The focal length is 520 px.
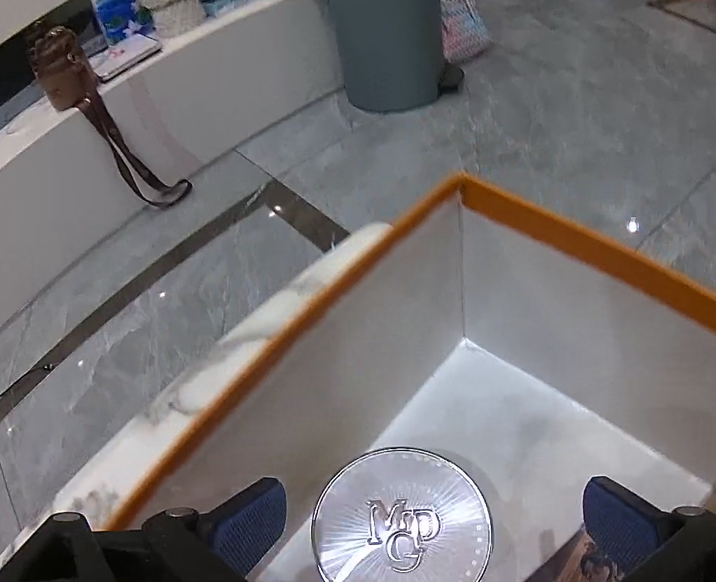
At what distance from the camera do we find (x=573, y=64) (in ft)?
4.064

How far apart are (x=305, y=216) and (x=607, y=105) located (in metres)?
0.759

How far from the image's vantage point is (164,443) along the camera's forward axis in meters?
0.271

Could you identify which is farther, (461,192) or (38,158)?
(38,158)

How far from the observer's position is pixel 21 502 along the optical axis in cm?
71.7

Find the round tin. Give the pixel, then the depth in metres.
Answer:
[401, 548], 0.184 metres

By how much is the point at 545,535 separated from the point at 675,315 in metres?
0.114

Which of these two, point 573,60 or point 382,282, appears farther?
point 573,60

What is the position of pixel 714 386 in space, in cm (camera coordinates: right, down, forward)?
(13.1, 3.2, 15.7)

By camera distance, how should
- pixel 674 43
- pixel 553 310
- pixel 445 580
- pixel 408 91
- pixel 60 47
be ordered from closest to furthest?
pixel 445 580
pixel 553 310
pixel 60 47
pixel 408 91
pixel 674 43

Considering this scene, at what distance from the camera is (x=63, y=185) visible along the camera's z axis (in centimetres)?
96.0

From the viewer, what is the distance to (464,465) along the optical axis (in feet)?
0.747

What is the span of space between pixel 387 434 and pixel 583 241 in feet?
0.437

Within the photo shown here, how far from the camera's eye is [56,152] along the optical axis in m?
0.913

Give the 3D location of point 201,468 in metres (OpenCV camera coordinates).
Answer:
(-0.049, 0.052, 0.148)

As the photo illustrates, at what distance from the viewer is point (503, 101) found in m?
1.147

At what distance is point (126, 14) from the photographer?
3.399 feet

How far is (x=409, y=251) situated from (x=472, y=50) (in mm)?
1288
